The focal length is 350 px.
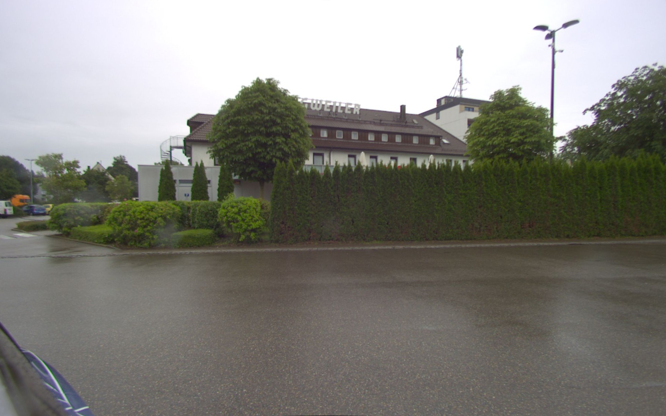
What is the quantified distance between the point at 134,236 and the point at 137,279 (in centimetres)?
144

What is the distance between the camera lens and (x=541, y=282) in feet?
42.9

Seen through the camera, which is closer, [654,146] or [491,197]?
[491,197]

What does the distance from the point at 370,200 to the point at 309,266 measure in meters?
3.25

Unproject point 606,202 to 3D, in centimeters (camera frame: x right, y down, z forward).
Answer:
(1071, -15, 1331)

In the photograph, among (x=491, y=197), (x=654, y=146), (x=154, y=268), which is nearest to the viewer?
(x=154, y=268)

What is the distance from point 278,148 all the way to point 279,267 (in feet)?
19.4

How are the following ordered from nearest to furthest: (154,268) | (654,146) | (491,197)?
(154,268)
(491,197)
(654,146)

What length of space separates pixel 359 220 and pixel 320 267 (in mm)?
2212

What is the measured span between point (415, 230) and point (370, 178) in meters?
2.53

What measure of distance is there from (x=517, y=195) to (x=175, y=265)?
12831mm

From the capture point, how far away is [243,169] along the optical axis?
1668cm

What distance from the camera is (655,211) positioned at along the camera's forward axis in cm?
1343

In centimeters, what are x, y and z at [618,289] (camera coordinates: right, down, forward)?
(1121, 312, 1333)

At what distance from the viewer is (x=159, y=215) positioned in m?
12.4

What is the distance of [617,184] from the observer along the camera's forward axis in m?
13.4

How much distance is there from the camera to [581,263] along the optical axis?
13.1 m

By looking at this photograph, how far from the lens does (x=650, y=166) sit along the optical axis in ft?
44.3

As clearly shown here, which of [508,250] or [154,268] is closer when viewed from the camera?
[154,268]

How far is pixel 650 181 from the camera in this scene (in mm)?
13468

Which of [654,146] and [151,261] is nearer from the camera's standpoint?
[151,261]

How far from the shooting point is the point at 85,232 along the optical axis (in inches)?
559

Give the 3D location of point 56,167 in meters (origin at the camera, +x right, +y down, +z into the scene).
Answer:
(-15.57, -2.20, 19.86)
